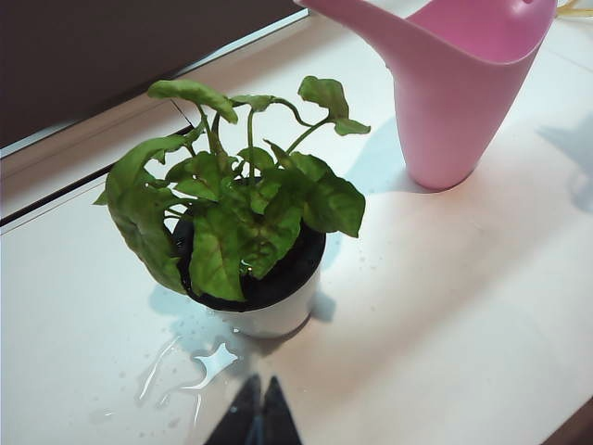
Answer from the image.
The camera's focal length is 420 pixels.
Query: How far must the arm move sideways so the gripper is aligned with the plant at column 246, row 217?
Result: Probably 3.0 centimetres to the left.
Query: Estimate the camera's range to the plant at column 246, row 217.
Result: Close to 27.1 centimetres.
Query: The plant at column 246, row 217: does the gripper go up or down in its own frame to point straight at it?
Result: Move the gripper down.
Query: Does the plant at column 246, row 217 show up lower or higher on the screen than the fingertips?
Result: In the 2D image, the plant at column 246, row 217 appears higher than the fingertips.
